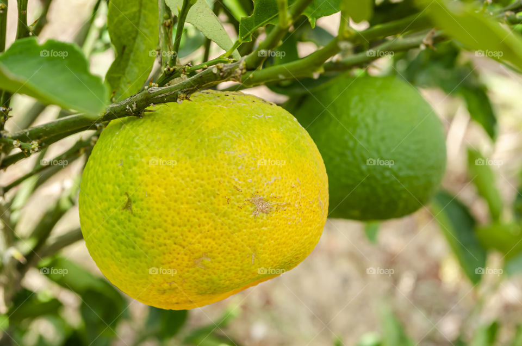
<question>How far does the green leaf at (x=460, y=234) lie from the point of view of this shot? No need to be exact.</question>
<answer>15in</answer>
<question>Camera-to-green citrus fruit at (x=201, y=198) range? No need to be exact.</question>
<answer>7in</answer>
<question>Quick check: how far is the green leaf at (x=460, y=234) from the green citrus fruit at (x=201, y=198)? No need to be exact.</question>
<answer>9in</answer>
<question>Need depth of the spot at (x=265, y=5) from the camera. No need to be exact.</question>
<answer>8in</answer>
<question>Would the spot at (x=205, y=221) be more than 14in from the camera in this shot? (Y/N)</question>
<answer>N</answer>
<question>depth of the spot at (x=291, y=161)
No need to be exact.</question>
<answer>8in</answer>
